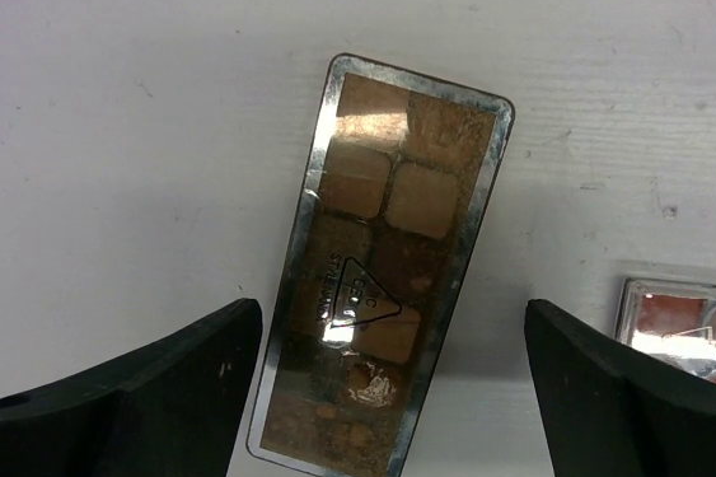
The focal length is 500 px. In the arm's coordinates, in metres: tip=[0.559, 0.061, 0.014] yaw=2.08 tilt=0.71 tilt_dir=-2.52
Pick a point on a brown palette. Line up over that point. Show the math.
Brown palette: at (388, 219)
Spot straight below the gripper: (390, 309)
Gap right in the image ≈ 0.000 m
Gap up in the image ≈ 0.027 m
Image right, in the arm's axes = (cos(yaw), sin(yaw)) = (cos(2.08), sin(2.08)) = (-0.487, 0.873)
Image up, in the arm's axes = (-sin(yaw), cos(yaw)) = (-0.873, -0.487)
Move = gap right × image right + gap up × image up = 0.000 × (-0.487, 0.873) + 0.027 × (-0.873, -0.487) = (-0.024, -0.013) m
Goal = tip + move = (0.559, 0.061) + (-0.024, -0.013) = (0.535, 0.048) m
Distance to move = √((-0.024)² + (-0.013)²) = 0.027 m
Lined up before moving (within 0.02 m)? 0.027 ≥ 0.02, so no
